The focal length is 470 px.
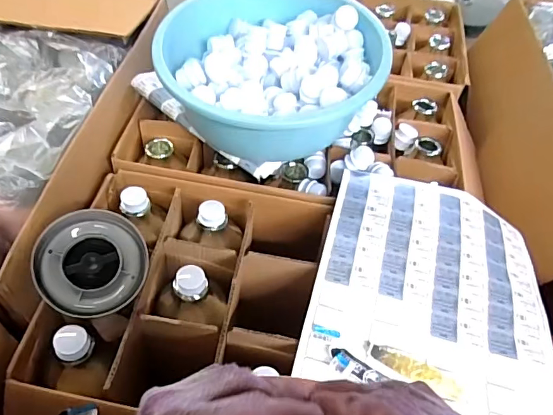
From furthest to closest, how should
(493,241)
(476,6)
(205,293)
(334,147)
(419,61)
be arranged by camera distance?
(476,6) → (419,61) → (334,147) → (493,241) → (205,293)

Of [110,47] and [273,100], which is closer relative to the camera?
[273,100]

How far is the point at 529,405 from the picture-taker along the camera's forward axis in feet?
1.775

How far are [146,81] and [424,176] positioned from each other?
0.515 m

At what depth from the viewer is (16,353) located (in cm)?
52.5

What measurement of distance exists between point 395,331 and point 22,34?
815 millimetres

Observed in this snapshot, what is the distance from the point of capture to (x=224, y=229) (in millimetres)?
725

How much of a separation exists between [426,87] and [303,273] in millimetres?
504

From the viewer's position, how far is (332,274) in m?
0.637

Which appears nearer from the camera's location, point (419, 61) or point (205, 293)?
point (205, 293)

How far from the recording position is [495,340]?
594mm

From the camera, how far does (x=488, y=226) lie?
731mm

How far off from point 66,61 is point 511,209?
0.854m

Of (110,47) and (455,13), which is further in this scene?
(455,13)

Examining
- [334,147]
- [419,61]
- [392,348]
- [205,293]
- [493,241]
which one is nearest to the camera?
[392,348]

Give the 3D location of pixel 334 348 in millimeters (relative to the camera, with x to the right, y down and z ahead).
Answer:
(71, 174, 573)

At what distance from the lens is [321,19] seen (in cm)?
82.0

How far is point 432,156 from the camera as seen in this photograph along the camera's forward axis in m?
0.843

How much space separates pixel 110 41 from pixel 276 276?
21.04 inches

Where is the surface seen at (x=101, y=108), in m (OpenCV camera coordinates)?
(-0.283, -0.159, 0.745)

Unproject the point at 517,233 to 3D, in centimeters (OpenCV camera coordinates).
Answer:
(37.4, 4.2, 74.4)

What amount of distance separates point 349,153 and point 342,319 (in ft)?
0.996

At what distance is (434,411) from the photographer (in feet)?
0.825
